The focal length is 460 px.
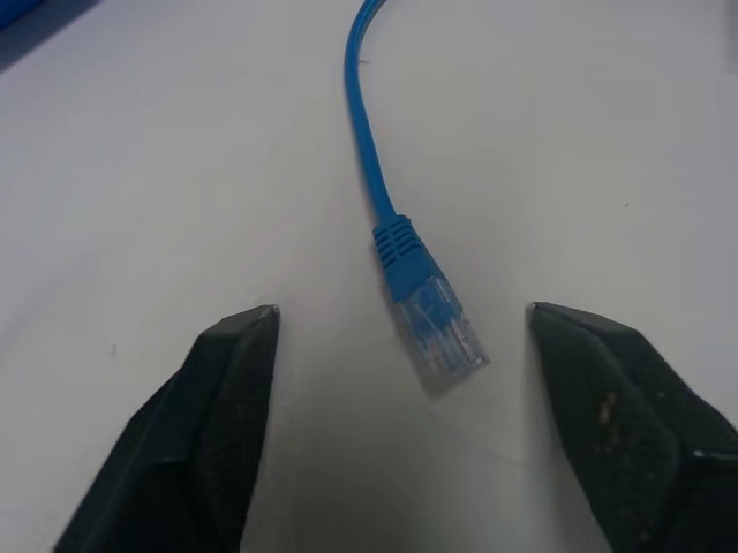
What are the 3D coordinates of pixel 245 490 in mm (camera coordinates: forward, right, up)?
(77, -21, -36)

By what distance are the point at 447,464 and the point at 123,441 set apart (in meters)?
0.058

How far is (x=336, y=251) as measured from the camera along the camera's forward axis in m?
0.111

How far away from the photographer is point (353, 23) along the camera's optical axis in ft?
0.482

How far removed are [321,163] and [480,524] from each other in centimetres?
9.3

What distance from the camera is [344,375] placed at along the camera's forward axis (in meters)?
0.098

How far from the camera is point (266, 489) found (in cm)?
8.7

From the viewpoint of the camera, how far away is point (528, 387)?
0.310 feet

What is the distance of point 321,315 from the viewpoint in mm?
104

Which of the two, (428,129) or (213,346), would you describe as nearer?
(213,346)

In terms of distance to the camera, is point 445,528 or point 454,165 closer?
point 445,528

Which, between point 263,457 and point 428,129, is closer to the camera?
point 263,457

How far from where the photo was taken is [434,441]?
91 millimetres

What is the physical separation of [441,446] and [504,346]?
0.083ft

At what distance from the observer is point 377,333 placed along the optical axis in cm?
10.2

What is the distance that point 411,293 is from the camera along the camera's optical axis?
0.096 meters

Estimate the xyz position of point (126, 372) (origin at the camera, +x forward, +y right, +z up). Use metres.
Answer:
(0.099, -0.053, -0.021)

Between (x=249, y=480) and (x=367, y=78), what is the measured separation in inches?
4.55

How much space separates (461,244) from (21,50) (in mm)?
173

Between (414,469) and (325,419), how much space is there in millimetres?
20

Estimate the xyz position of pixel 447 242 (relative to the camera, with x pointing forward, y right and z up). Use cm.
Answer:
(11.1, 1.9, 0.9)
